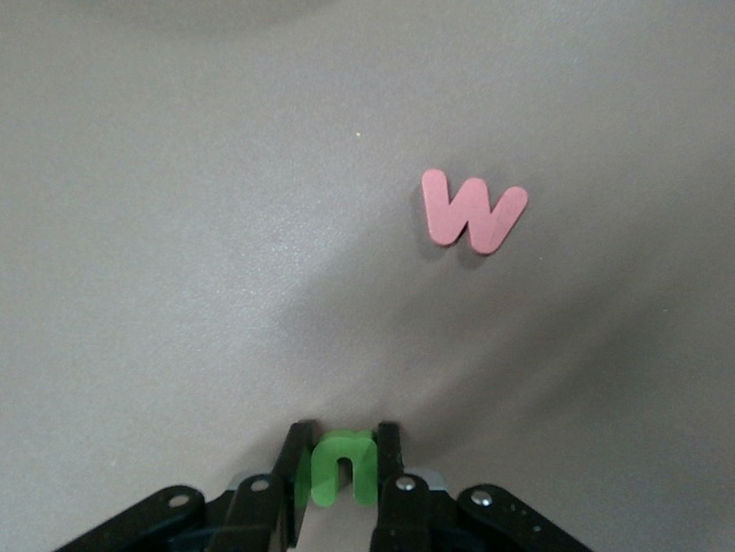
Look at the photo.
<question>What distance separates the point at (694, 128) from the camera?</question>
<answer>6.0 in.</answer>
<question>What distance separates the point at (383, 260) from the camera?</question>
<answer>6.2 in.</answer>
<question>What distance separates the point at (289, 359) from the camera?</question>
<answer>6.2 in.</answer>
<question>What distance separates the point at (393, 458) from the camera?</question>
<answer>5.3 in.</answer>
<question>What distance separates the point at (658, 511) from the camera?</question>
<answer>6.1 in.</answer>
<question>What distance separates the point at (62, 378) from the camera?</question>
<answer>6.4 in.</answer>
